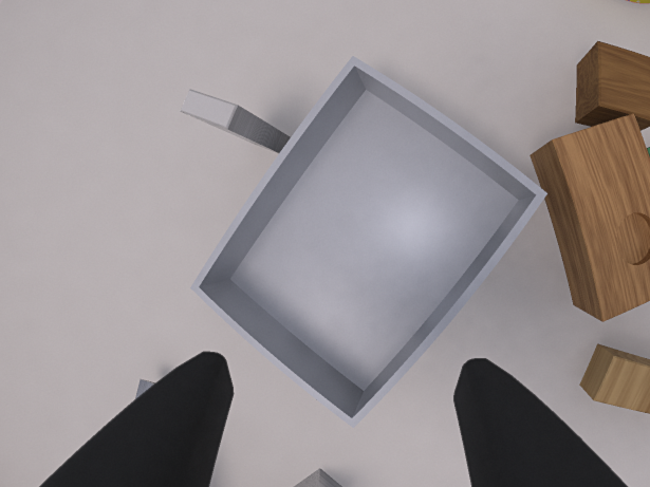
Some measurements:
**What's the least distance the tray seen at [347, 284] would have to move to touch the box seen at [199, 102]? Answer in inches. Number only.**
0.3

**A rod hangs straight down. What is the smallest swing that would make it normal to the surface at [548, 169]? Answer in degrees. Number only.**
90

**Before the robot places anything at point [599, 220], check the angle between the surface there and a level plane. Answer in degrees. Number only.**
0

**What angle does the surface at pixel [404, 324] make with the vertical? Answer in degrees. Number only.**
90

